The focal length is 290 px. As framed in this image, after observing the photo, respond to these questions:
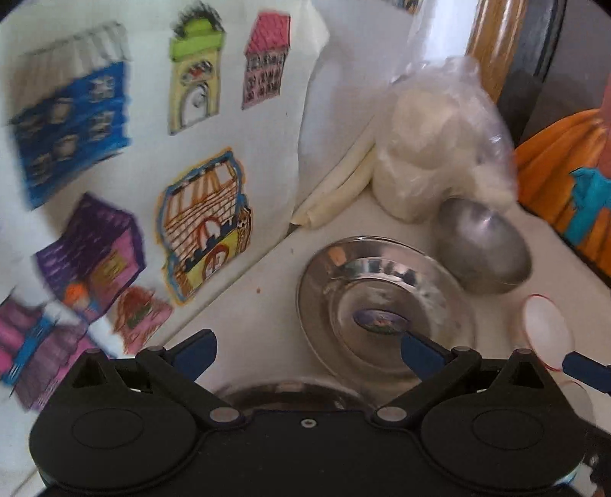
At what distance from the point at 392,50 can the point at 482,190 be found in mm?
199

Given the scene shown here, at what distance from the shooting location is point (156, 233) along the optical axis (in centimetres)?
14.7

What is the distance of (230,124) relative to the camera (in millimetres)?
151

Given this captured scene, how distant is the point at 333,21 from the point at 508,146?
22.5 centimetres

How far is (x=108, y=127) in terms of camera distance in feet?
0.29

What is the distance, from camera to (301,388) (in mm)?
163

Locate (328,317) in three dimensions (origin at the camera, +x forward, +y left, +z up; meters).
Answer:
(0.222, -0.016, -0.042)

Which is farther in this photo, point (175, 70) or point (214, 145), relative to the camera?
point (214, 145)

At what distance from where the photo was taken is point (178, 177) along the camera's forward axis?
14.1 centimetres

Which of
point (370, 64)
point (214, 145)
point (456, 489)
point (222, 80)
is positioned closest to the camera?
point (456, 489)

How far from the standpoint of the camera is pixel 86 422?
43mm

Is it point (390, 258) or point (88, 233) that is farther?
point (390, 258)

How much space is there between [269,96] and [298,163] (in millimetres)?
79

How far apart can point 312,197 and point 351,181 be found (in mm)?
55

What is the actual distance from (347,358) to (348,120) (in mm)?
228

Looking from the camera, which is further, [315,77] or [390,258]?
[390,258]

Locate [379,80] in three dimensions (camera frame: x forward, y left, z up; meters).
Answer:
(0.277, -0.083, 0.214)

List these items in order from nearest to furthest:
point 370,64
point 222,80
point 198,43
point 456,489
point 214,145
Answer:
point 456,489, point 198,43, point 222,80, point 214,145, point 370,64

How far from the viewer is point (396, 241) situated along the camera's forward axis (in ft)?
0.91

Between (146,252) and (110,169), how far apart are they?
0.190 feet

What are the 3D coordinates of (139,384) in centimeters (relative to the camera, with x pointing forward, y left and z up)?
(7.7, 5.6, -4.0)

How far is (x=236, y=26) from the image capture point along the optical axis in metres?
0.11

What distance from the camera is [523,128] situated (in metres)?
0.48
